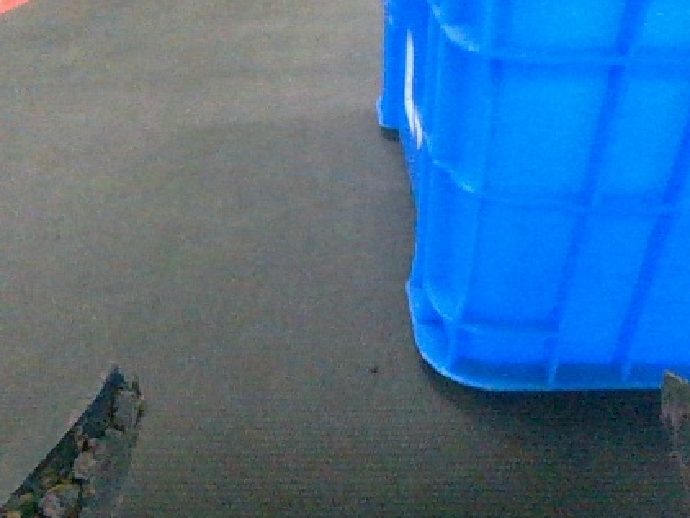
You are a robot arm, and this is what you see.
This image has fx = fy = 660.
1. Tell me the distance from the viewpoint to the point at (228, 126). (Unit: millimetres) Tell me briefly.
The estimated depth of the point at (228, 126) from the camera is 526 millimetres.
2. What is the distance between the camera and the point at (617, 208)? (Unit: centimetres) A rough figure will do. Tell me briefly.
The point at (617, 208) is at a depth of 23 centimetres.
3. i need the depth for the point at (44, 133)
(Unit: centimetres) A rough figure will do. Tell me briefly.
Measured from the camera, the point at (44, 133) is 52 centimetres away.
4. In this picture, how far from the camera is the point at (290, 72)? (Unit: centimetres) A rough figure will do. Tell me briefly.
Along the camera's viewing axis, the point at (290, 72) is 65 centimetres out.
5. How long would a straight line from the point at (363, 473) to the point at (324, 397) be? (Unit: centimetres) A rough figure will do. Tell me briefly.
The 3D distance between the point at (363, 473) and the point at (324, 397) comes to 4 centimetres.
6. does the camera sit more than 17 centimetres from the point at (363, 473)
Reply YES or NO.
YES.
